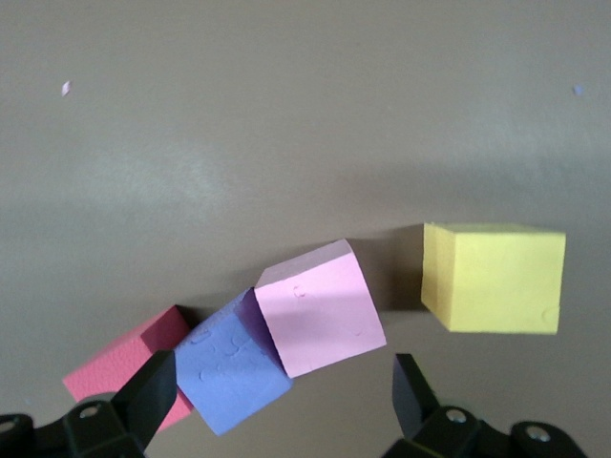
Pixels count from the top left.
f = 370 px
1. What distance is the point at (67, 226) from the camera at? Answer in cm. No need to be exact.
28 cm
2. Tell me how far into the scene the point at (113, 122) sits, measured from the camera. Answer in cm. No need to be exact.
27 cm
3. camera to the point at (212, 110) longer than camera to the point at (354, 349)?
yes
4. Can you tell how far the point at (595, 124) is from the camera? Answer in cm. No need to be exact.
26 cm
5. Depth estimate for the point at (285, 345), please. Answer in cm. No need to be exact.
22 cm
6. How far away does the point at (51, 379) sit from the point where this was shot? Answer in cm. No need to be exact.
29 cm
